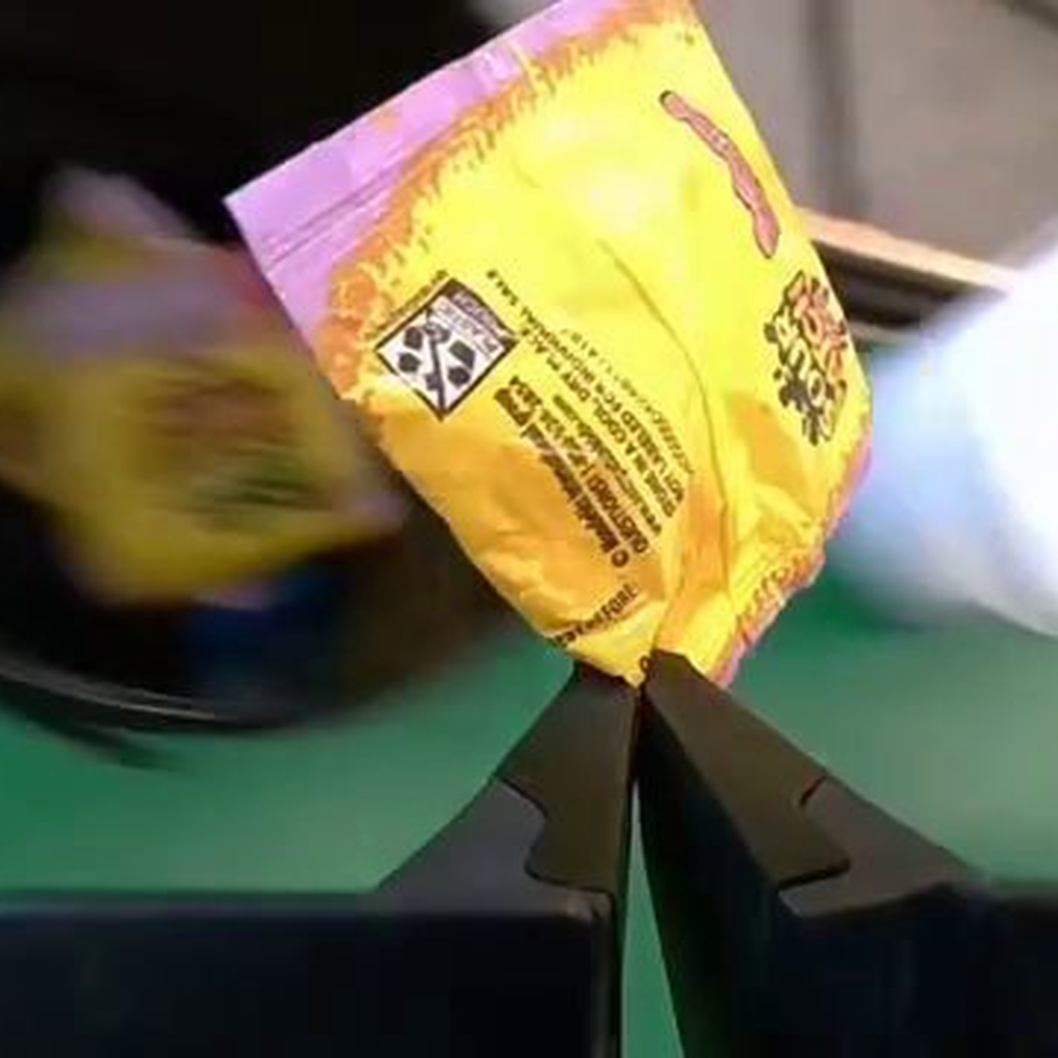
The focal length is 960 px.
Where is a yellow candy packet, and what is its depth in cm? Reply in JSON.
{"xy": [533, 251], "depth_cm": 10.3}
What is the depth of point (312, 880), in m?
0.26
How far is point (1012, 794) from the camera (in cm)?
40.0
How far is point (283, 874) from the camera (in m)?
0.25
